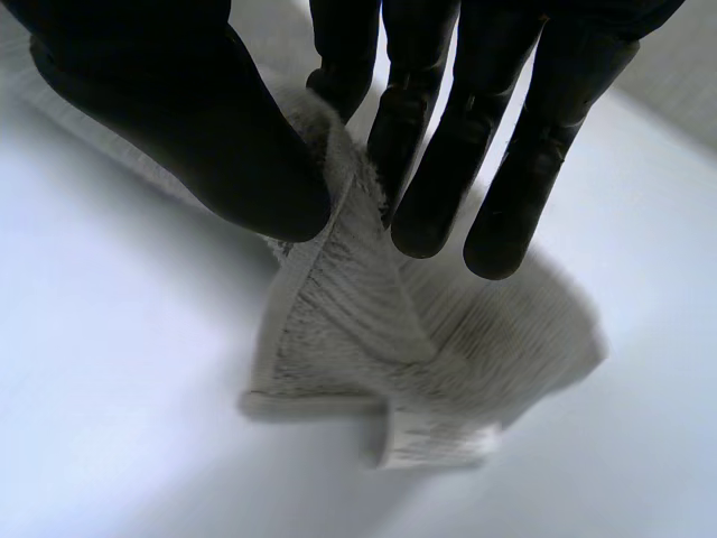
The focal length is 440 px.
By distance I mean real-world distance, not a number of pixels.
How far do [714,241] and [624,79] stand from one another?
26.5 cm

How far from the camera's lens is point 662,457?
310 millimetres

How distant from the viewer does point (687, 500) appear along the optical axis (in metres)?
0.296

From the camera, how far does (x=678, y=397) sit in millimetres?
337

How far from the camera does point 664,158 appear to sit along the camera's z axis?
0.493 meters

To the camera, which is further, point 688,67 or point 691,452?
point 688,67

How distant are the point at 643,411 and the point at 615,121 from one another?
351mm

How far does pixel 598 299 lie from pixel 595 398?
89 millimetres

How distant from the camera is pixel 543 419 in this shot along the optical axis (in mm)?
316

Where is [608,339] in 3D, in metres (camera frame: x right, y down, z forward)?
(0.208, 0.060, 0.359)

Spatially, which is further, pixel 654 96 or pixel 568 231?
pixel 654 96

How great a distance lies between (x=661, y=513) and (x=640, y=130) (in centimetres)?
41.8

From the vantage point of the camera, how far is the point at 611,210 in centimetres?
42.5

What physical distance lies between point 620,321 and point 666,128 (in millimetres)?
335

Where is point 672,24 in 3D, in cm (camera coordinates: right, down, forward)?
(37.9, -28.7, 52.1)

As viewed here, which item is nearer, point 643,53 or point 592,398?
point 592,398

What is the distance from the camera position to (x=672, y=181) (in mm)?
472

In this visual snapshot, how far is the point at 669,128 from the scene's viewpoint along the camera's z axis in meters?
0.552

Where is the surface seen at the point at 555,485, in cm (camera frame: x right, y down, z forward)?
(13.3, 14.7, 29.1)

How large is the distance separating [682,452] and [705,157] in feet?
1.218

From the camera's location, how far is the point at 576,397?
0.328 m
